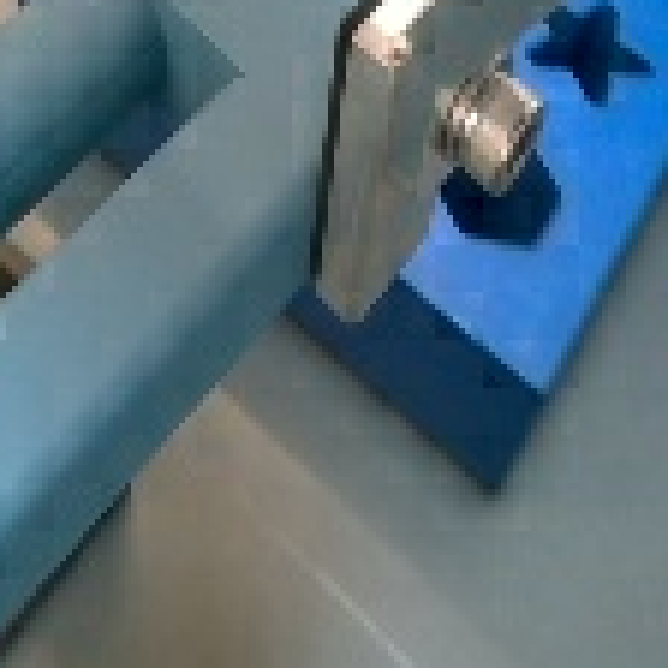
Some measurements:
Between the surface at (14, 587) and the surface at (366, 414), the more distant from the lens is the surface at (366, 414).
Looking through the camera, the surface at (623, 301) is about thirty-eight centimetres away.
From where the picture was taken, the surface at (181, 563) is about thirty centimetres away.
